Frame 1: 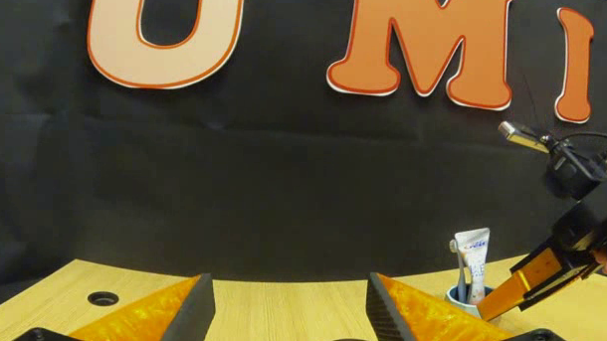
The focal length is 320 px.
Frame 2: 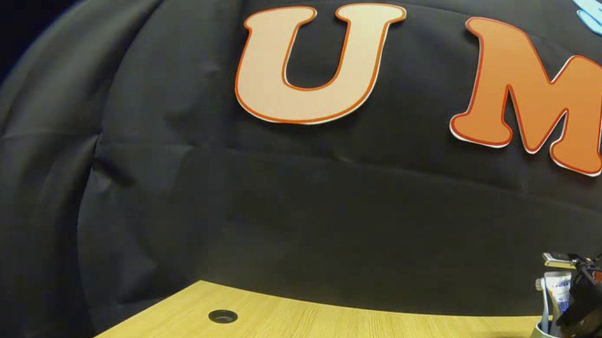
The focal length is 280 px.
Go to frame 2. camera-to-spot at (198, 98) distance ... 56 cm.
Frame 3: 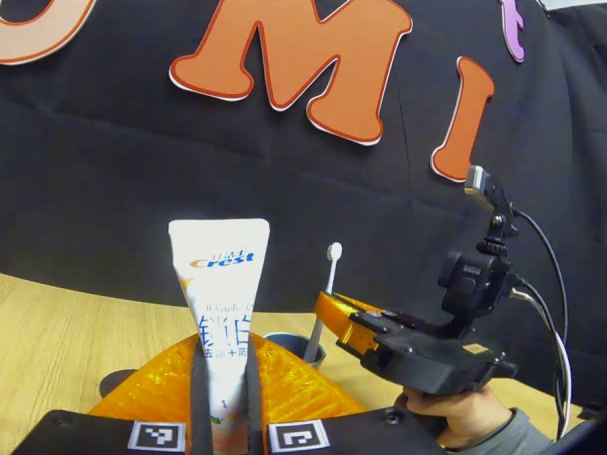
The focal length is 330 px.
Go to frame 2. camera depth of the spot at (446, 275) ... 45 cm.
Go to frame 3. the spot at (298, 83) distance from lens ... 43 cm.
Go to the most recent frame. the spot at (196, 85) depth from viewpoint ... 37 cm.
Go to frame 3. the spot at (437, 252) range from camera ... 72 cm.
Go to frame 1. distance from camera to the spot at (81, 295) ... 42 cm.
